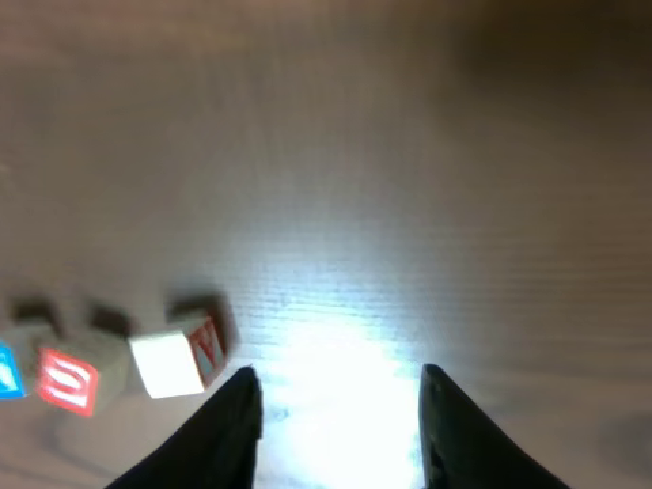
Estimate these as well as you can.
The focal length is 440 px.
The z-distance from the camera to the spot at (97, 465) is 27.6cm.
Seen from the camera, the spot at (15, 367) lies at a depth of 23.0cm.
A straight line from the spot at (329, 177) to the spot at (15, 367) would be 19.1cm long.
